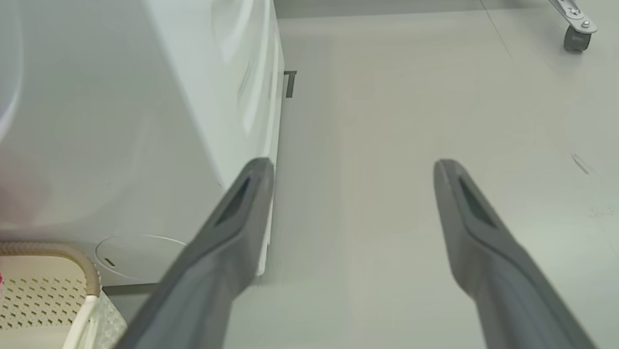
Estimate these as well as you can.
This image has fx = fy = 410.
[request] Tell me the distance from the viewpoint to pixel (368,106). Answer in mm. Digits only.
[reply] 708
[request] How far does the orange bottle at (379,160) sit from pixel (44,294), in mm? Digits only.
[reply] Not in view.
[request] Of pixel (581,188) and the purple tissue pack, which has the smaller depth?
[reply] Can't see any purple tissue pack.
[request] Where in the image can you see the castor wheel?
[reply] (577,37)
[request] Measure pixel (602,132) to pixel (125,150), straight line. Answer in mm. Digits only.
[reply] 674
